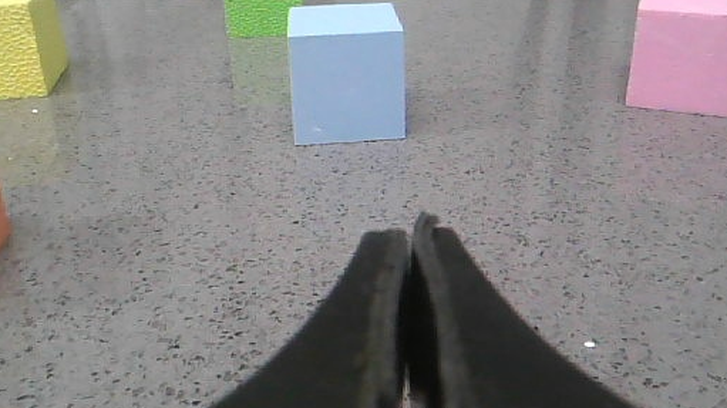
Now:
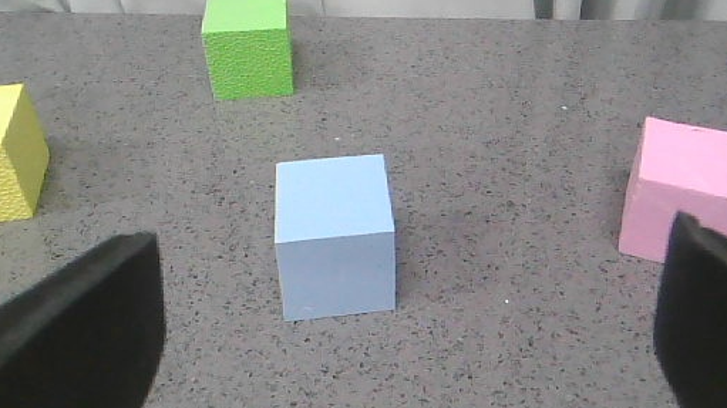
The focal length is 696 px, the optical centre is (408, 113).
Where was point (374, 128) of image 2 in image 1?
hidden
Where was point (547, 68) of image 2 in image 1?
[546, 20]
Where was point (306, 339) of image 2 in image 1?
[316, 154]
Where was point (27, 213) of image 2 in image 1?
[42, 91]
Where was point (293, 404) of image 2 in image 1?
[303, 189]
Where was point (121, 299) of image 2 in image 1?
on the gripper
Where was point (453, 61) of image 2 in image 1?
[456, 18]
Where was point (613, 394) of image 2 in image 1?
[630, 179]
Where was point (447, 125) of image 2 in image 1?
[452, 48]
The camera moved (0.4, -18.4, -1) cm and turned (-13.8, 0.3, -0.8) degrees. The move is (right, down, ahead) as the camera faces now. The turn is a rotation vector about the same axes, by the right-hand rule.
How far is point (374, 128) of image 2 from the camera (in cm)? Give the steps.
Match in image 1: hidden, so can't triangulate
Depth by eye ≈ 51.2 cm
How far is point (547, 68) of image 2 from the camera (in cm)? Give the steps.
Match in image 1: (546, 20)
Lens distortion: small
With the camera's turn undone = (546, 20) rotated by (13.8, -0.3, 0.8) degrees = (554, -158)
Parallax in y = -158 - 68 = -226 px
Pixels from centre = -158 - 113 = -271 px
Depth = (focal length * move down - pixels from centre * move ahead) / parallax = (696 * (-18.4) - (-271) * (-1)) / (-226) = (-12806.4 - 271) / (-226) = -13077.4 / (-226) = 57.9 cm
